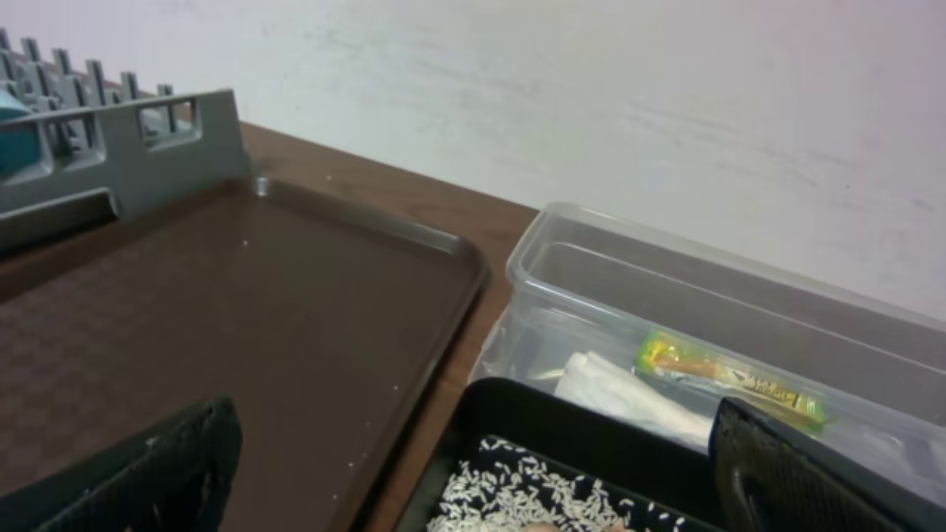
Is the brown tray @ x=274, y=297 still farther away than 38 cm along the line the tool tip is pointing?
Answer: No.
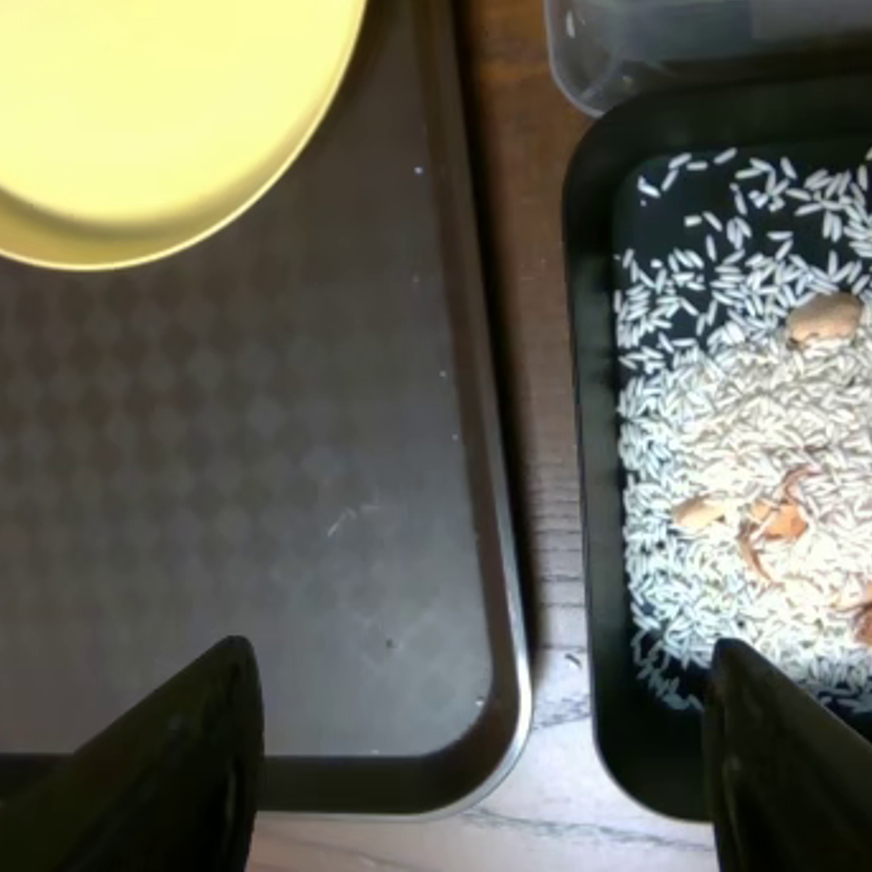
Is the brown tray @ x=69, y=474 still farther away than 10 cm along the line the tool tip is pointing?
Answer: Yes.
